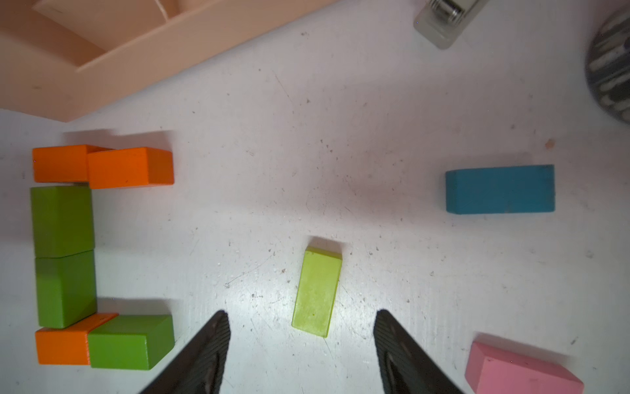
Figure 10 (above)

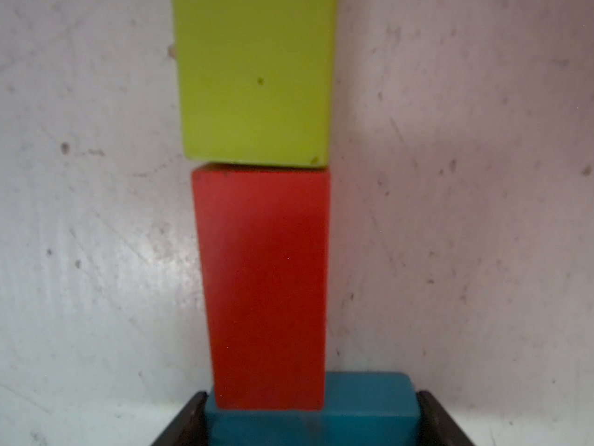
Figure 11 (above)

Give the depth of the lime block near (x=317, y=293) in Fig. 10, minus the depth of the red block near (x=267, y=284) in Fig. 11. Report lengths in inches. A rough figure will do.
4 inches

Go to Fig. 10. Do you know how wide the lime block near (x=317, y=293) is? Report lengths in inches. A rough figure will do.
1 inch

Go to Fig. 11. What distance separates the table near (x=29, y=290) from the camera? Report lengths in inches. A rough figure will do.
4 inches

